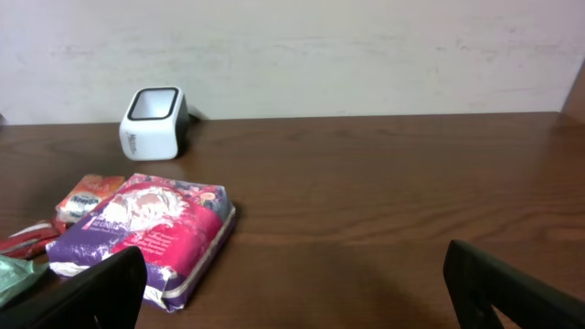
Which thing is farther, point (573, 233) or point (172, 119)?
point (172, 119)

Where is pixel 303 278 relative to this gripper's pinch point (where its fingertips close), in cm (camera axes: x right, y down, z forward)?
(1.3, 7.5, 18.8)

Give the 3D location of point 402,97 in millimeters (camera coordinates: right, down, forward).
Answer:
(226, -132, 592)

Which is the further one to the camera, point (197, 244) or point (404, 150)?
point (404, 150)

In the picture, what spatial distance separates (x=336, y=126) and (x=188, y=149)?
0.275m

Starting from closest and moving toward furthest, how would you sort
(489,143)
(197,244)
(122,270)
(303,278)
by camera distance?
1. (122,270)
2. (197,244)
3. (303,278)
4. (489,143)

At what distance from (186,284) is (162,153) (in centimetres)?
27.8

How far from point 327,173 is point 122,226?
269 millimetres

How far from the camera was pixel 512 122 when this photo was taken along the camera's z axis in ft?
1.851

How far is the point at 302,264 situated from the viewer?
296 millimetres

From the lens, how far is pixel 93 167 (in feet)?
1.536

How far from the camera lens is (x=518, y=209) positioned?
354mm

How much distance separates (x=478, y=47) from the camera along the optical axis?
0.543 meters

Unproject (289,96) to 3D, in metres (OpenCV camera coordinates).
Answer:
(-0.001, -0.133, 0.591)

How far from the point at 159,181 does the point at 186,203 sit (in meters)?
0.060

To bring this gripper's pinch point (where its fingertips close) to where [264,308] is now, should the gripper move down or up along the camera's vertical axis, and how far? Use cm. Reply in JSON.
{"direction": "down", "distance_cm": 9.2}

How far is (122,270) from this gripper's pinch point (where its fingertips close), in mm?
48

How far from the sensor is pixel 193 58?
553 mm

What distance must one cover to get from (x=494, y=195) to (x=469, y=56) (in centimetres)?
30.6

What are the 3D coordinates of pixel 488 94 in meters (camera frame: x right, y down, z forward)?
(0.399, -0.138, 0.590)

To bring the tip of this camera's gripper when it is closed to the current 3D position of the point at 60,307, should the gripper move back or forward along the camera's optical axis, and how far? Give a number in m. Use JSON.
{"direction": "back", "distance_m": 0.032}

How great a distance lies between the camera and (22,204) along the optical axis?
1.290 feet

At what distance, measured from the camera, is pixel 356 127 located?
0.564m

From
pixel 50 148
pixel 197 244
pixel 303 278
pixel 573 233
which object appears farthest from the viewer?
pixel 50 148

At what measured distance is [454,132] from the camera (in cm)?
53.3

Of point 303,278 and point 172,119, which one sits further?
point 172,119

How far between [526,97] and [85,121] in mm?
910
